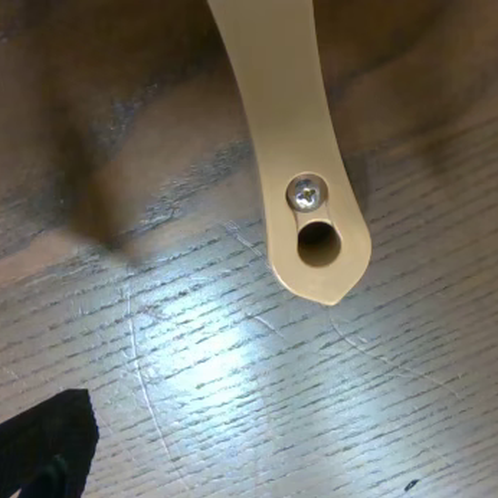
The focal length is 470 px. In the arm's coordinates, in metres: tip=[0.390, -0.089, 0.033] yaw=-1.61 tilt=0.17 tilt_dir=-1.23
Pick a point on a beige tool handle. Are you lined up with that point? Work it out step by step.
Beige tool handle: at (320, 245)
Where the gripper would land: (290, 324)
Gap right in the image: about 0.006 m
Gap up in the image: about 0.028 m
Image right, in the arm's axes = (cos(yaw), sin(yaw)) = (cos(-1.61), sin(-1.61)) = (-0.039, -0.999)
Image up, in the arm's axes = (-sin(yaw), cos(yaw)) = (0.999, -0.039)
Move = gap right * image right + gap up * image up = 0.006 * (-0.039, -0.999) + 0.028 * (0.999, -0.039) = (0.028, -0.007) m
Target = tip + move = (0.390, -0.089) + (0.028, -0.007) = (0.418, -0.096) m
Distance to move = sqrt(0.028^2 + (-0.007)^2) = 0.029 m
Lined up (within 0.02 m)? 0.029 >= 0.02, so no
